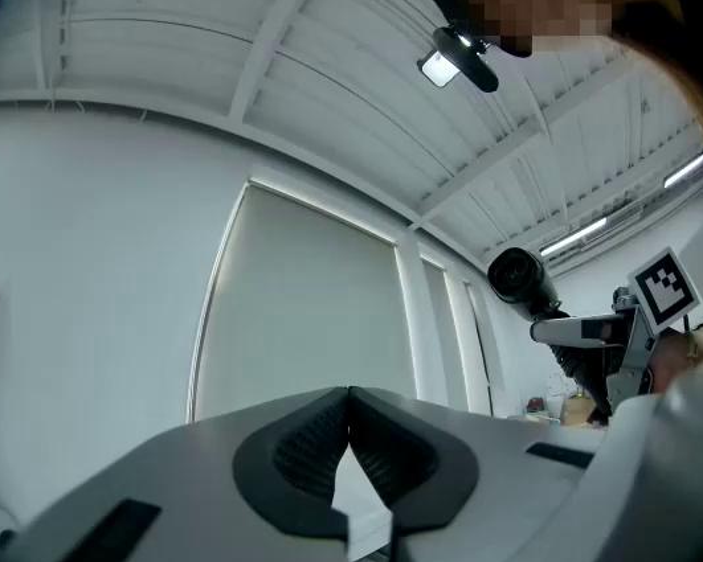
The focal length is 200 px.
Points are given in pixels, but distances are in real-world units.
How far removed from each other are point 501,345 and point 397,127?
3.558 meters

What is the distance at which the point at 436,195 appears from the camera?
2067mm

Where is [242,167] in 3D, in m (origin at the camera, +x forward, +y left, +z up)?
(1.268, 0.795, 0.853)

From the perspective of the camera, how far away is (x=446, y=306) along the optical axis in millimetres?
2540

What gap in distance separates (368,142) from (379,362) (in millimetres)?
1865

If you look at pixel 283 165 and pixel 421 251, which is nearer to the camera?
pixel 283 165

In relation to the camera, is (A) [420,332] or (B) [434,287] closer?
(A) [420,332]

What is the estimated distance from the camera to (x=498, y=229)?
2664 millimetres

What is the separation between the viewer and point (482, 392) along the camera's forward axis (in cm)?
202.5

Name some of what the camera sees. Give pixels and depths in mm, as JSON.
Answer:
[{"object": "hair dryer", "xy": [515, 277], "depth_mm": 203}]

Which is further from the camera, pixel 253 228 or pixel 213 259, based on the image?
pixel 253 228

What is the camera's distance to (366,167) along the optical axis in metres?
1.799

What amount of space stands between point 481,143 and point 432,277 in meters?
1.684

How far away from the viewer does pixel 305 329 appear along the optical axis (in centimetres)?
121.6

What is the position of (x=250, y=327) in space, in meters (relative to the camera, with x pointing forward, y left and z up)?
(1.023, 0.562, -0.255)

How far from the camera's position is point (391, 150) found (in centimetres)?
164.8

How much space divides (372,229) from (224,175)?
1.446 m

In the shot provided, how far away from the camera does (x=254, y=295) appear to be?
1.119 metres
